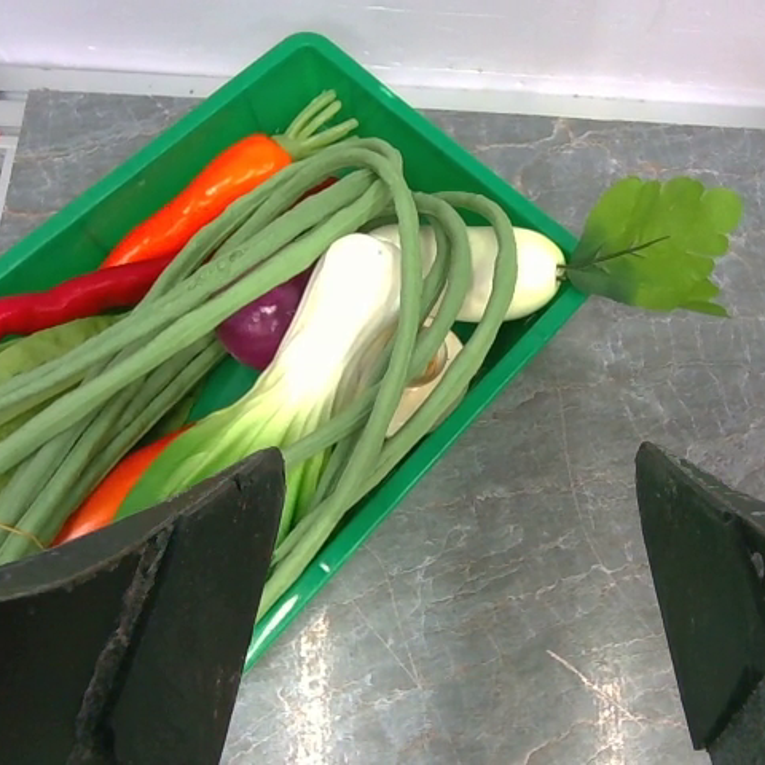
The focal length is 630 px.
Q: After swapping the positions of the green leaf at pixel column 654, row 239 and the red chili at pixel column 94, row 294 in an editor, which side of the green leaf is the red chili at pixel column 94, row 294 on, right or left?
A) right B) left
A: A
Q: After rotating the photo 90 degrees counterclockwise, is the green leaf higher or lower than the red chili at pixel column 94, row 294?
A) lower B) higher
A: B
